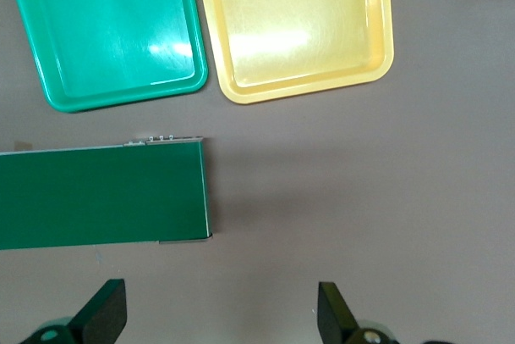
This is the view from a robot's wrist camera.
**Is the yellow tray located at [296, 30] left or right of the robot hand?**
Hmm, right.

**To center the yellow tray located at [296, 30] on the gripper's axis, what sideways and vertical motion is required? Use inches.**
In gripper coordinates, pointing the fingers straight at the yellow tray located at [296, 30] calls for a shift of 3.6 in right and 9.3 in up.

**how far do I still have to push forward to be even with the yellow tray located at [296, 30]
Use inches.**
The yellow tray located at [296, 30] is 14.4 in ahead.

